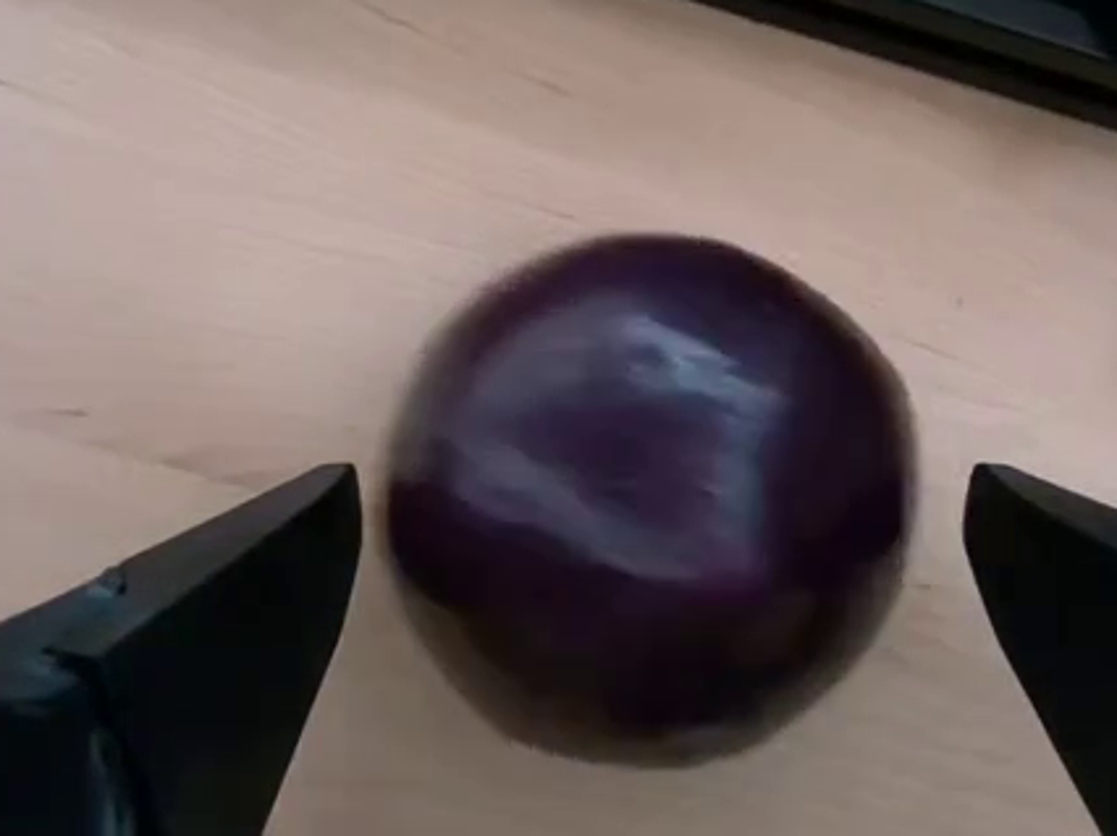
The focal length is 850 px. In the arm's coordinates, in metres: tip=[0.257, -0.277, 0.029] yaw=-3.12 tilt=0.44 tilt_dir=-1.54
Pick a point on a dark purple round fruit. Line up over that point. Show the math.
Dark purple round fruit: pixel (648, 483)
Going straight down, the gripper lands at: (674, 509)
Gap right in the image: about -0.005 m
Gap up in the image: about 0.005 m
Image right, in the arm's axes = (cos(yaw), sin(yaw)) = (cos(-3.12), sin(-3.12)) = (-1.000, -0.022)
Image up, in the arm's axes = (-sin(yaw), cos(yaw)) = (0.022, -1.000)
Move = gap right * image right + gap up * image up = -0.005 * (-1.000, -0.022) + 0.005 * (0.022, -1.000) = (0.005, -0.005) m
New position = tip + move = (0.257, -0.277) + (0.005, -0.005) = (0.262, -0.282) m
Distance to move = sqrt(0.005^2 + (-0.005)^2) = 0.007 m
Lined up already (within 0.02 m)? 0.007 < 0.02, so yes
